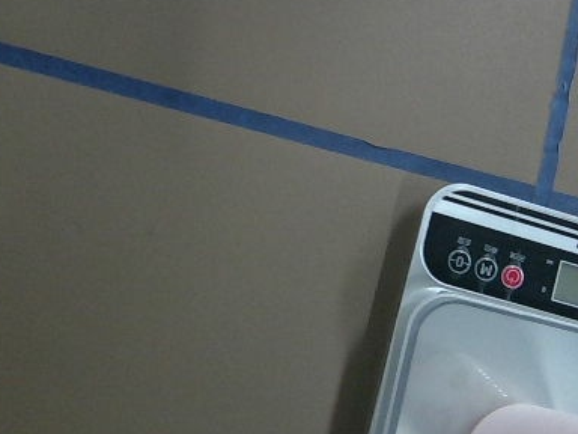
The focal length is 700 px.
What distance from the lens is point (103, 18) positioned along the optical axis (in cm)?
35.0

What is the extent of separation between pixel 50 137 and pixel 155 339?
112mm

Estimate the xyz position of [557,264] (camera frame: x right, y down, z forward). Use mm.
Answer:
(138, 24, 356)

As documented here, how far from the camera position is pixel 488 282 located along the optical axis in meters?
0.352

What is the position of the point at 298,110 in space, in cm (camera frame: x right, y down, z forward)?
(0.5, -5.5, 36.1)

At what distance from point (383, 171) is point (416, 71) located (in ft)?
0.183

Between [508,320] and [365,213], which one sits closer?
[508,320]

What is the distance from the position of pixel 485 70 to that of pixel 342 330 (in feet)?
0.520

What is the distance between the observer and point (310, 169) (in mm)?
361

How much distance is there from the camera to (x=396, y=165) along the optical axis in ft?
1.202

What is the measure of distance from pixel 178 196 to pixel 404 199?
117 mm

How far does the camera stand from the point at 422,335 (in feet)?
1.097

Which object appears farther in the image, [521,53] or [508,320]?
[521,53]

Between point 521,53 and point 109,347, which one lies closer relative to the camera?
point 109,347

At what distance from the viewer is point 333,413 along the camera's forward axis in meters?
0.362

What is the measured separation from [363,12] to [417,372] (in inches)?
7.30

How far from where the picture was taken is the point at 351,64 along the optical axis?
364mm

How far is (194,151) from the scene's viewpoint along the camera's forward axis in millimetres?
355

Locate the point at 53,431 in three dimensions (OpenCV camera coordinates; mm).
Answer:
(-115, 105, 348)

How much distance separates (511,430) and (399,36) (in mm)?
202

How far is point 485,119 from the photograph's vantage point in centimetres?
37.2
